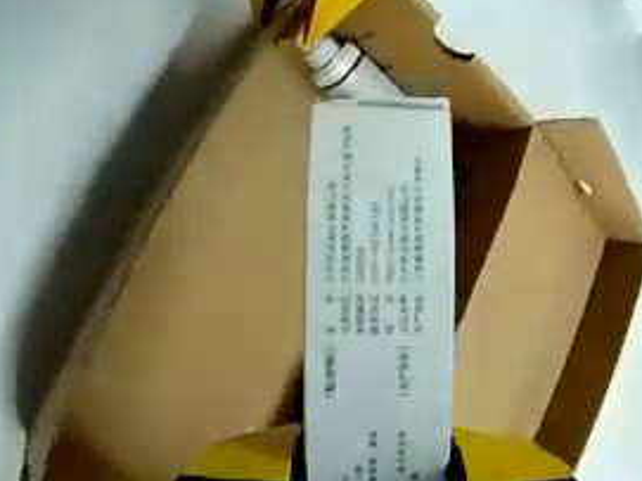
which farther the spot at <188, 406> or the spot at <347, 240>:
The spot at <188, 406>.
the spot at <420, 34> z distance from camera:
24.9 centimetres.
the spot at <88, 164> distance from viewpoint:
24.1 centimetres.
estimated depth of the spot at <81, 209>:
24.0 centimetres.
depth at the spot at <5, 249>:
22.0 centimetres.
